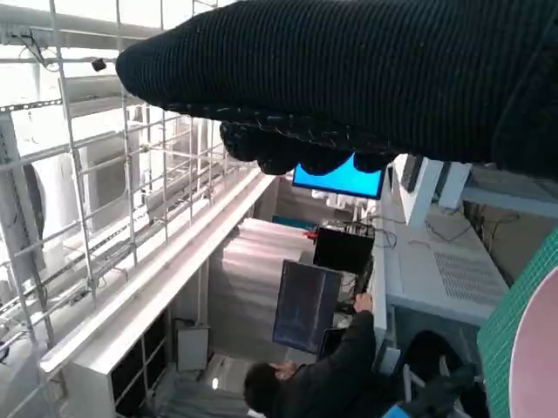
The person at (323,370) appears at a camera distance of 1.26 m.
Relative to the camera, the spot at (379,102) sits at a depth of 0.06 m.
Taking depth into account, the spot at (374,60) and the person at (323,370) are 1.35 m apart.
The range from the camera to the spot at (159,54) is 0.08 m.
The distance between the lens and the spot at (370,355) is 1.28 m.
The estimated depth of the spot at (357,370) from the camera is 1.23 m.
